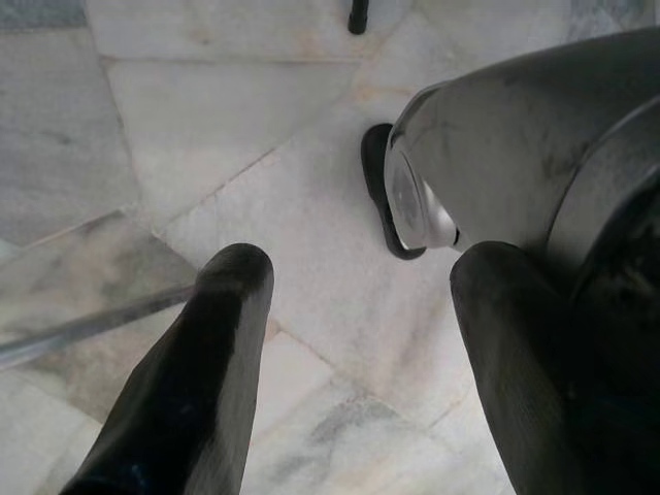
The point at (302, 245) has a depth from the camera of 58.3 cm.
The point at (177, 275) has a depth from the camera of 58.2 cm.
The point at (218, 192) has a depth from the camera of 56.2 cm.
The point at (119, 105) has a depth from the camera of 53.0 cm.
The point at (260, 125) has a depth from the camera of 54.6 cm.
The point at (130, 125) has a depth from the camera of 53.6 cm.
